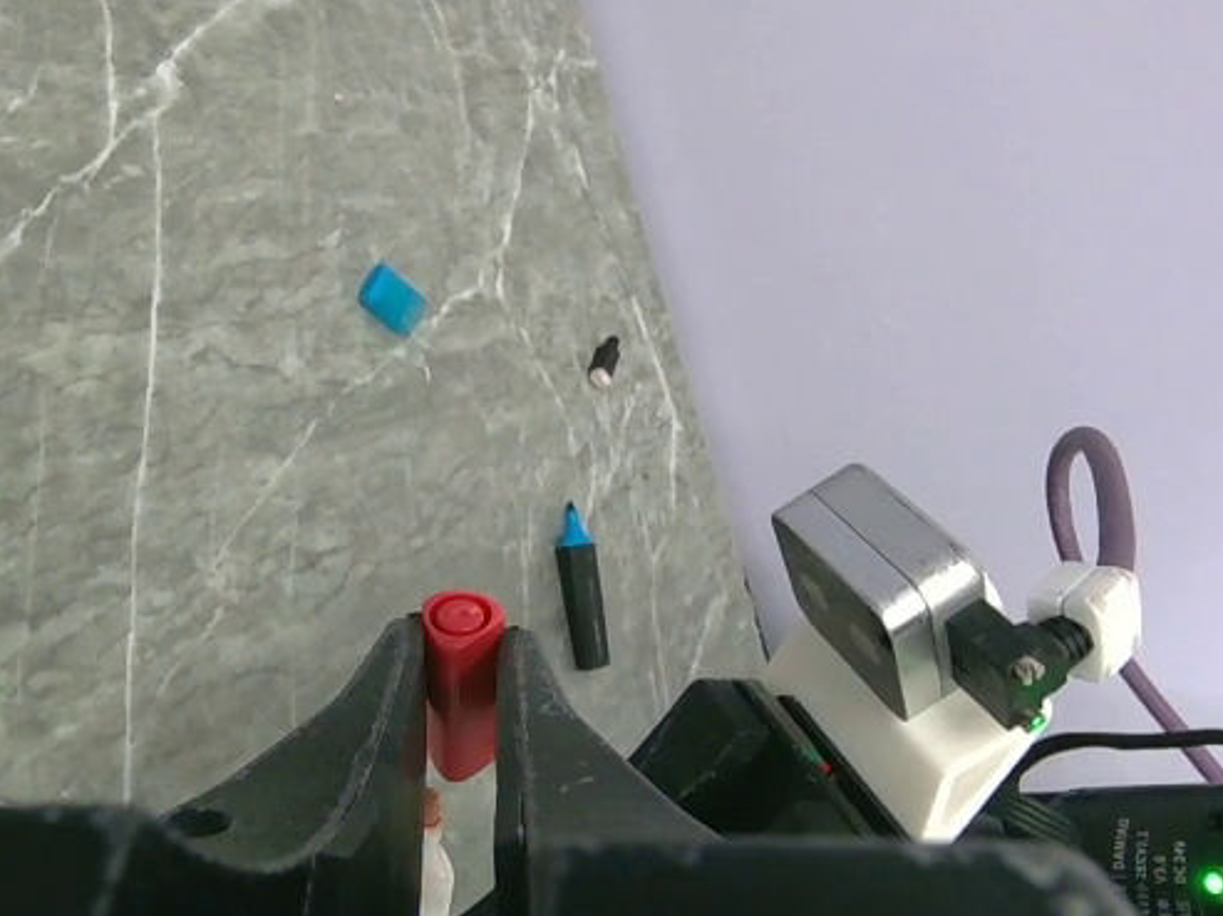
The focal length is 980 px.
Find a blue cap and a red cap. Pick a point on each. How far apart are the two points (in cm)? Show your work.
Blue cap: at (390, 296), depth: about 50.2 cm
Red cap: at (467, 624), depth: about 14.1 cm
Offset in the image plane: about 14.6 cm
Depth offset = 50.2 - 14.1 = 36.1 cm
Total distance = sqrt(offset in the image plane^2 + depth offset^2) = sqrt(14.6^2 + 36.1^2) = 38.9 cm
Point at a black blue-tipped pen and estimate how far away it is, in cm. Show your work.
Pixel: (576, 549)
Opposite edges: (568, 505), (595, 669)
Apparent span = sqrt((595 - 568)^2 + (669 - 505)^2) = 166 px
Real span: about 9.8 cm
Distance from the camera = focal length * real span / apparent span = 980 * 9.8 / 166 = 57.9 cm
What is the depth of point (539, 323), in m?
0.61
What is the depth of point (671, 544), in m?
0.67
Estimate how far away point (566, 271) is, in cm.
63.6
